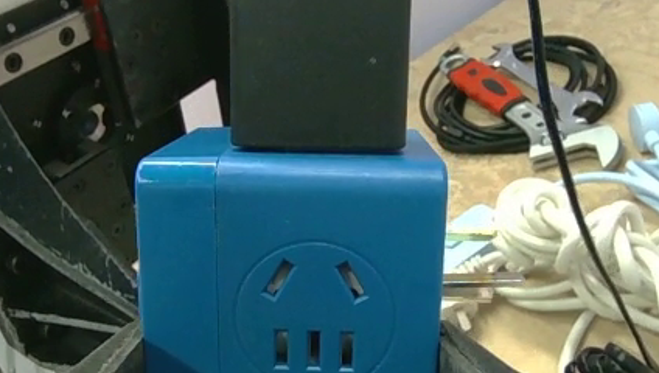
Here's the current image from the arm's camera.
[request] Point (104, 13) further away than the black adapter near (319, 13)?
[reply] Yes
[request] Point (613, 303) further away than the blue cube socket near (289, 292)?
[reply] Yes
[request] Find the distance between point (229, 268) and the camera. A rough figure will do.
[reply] Around 12 cm.
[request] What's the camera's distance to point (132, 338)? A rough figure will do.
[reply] Looks like 12 cm.
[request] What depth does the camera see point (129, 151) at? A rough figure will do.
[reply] Around 24 cm.
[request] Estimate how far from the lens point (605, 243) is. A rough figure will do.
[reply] Roughly 36 cm from the viewpoint.
